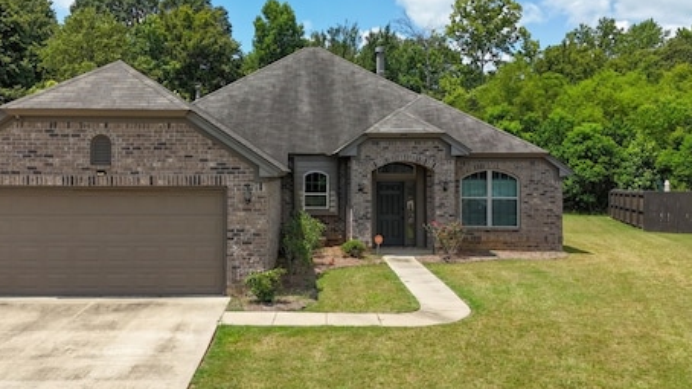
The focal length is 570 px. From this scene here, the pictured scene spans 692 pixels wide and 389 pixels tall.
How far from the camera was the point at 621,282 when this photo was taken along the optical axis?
13.9 m

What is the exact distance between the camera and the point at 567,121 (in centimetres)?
3558

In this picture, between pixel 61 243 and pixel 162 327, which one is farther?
pixel 61 243

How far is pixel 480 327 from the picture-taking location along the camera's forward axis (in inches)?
387

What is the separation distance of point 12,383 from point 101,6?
224ft

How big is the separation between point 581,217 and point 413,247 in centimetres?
1716

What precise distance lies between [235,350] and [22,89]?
35.4 meters

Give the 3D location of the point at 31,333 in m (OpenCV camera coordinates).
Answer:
(-5.10, 2.25, 9.00)

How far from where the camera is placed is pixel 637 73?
4355cm

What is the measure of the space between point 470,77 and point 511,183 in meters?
38.3

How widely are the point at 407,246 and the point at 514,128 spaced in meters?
20.9

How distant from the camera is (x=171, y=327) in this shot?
31.0 ft

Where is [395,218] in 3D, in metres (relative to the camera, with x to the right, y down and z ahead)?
(1.60, 0.78, 18.93)

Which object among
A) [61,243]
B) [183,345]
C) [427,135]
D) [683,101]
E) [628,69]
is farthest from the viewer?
[628,69]

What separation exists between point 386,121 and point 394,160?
1.30m

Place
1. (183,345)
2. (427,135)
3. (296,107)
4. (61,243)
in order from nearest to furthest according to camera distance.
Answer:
(183,345), (61,243), (427,135), (296,107)

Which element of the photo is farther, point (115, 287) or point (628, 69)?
point (628, 69)

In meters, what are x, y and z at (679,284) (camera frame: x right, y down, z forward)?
(7.68, 2.06, 13.91)

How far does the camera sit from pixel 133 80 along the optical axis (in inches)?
483

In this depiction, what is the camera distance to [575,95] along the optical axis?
129 feet

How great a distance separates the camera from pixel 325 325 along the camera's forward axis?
9.67 m

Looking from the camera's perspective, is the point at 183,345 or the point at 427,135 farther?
the point at 427,135

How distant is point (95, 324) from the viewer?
377 inches
